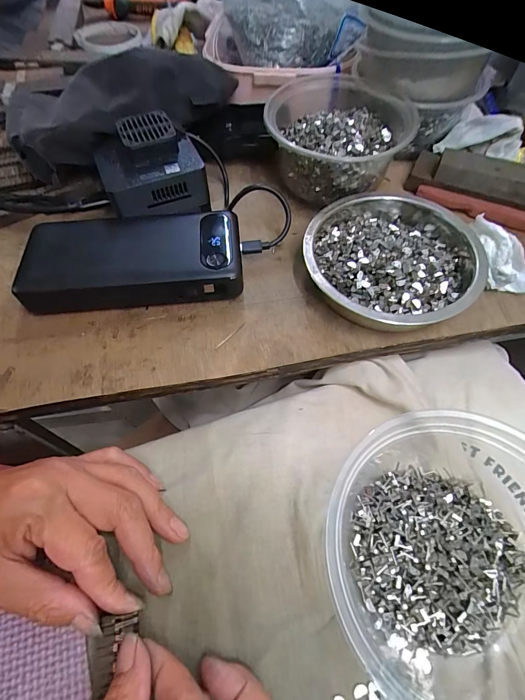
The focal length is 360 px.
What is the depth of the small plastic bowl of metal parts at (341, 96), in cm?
30.2
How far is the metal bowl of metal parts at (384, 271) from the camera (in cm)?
26.0
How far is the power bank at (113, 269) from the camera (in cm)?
26.7
